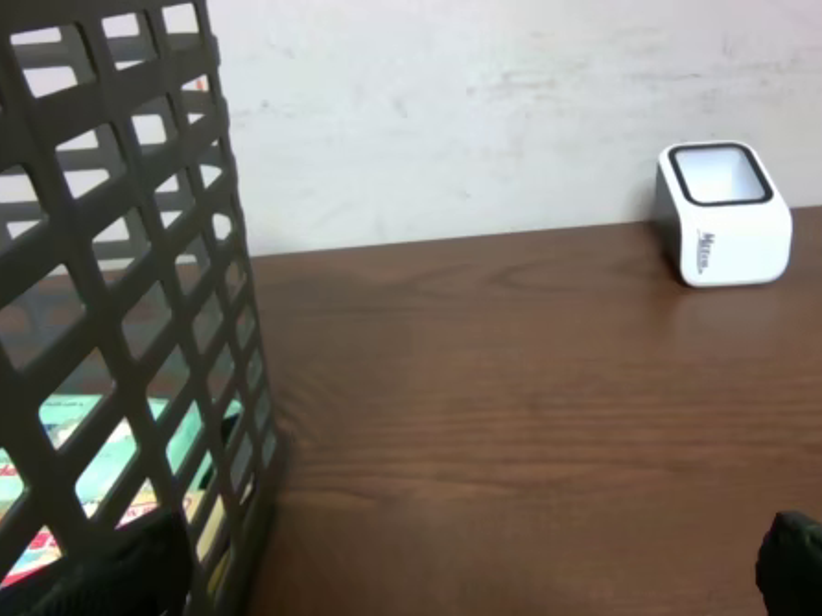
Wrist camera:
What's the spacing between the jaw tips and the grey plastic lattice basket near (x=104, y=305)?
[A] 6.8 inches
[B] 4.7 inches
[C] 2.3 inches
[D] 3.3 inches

[B]

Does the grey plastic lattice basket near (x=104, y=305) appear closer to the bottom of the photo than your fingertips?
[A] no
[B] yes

[A]

